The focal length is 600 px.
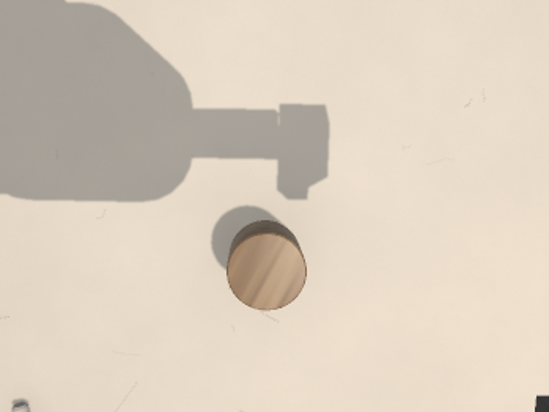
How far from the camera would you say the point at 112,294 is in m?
0.254

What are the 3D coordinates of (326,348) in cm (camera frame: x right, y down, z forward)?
(2.2, 6.2, 26.1)

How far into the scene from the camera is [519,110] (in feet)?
0.820

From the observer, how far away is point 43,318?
0.834 ft

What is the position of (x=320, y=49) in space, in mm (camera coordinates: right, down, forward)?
(18, -62, 243)

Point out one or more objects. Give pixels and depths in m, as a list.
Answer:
- cylinder (266, 266): 0.225 m

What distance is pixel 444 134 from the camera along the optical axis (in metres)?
0.250

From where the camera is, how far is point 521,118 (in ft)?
0.822

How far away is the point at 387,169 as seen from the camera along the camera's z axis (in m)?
0.251

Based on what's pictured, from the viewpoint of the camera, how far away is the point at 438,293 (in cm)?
25.9

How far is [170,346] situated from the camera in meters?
0.258
